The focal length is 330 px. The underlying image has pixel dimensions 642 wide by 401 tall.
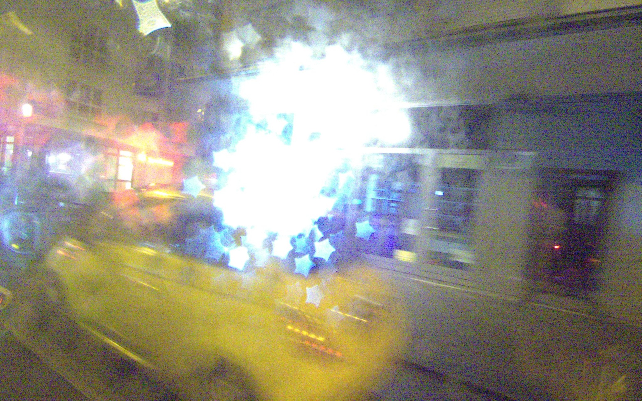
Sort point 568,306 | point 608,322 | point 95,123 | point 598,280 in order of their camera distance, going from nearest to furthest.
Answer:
point 608,322
point 568,306
point 598,280
point 95,123

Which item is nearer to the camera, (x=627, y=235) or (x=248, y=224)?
(x=248, y=224)

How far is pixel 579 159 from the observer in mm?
5301

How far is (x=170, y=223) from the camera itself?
2424 millimetres

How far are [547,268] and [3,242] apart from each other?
29.8ft

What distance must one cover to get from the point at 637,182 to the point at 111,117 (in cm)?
2236

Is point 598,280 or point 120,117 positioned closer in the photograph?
point 598,280

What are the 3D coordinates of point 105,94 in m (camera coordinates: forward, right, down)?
(18.57, -12.21, -6.23)

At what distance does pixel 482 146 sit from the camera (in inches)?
236

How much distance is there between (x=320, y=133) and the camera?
782 centimetres

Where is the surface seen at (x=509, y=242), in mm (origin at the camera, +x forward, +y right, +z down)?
(5774, 3280, 552)

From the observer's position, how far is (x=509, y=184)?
19.0 feet

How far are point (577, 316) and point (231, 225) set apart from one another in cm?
573

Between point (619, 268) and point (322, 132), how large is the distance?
5.91 meters

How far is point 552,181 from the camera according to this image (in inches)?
231

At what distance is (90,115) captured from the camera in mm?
18139

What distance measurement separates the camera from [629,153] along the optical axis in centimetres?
499

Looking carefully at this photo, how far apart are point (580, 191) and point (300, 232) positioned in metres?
14.6

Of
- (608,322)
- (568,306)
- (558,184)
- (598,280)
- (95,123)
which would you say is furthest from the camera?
(95,123)

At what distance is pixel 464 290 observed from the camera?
20.0ft

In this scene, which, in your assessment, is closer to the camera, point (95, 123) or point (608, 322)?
point (608, 322)

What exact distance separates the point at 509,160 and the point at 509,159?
0.13 ft

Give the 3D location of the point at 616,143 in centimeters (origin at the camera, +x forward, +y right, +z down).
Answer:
(505, 450, -97)
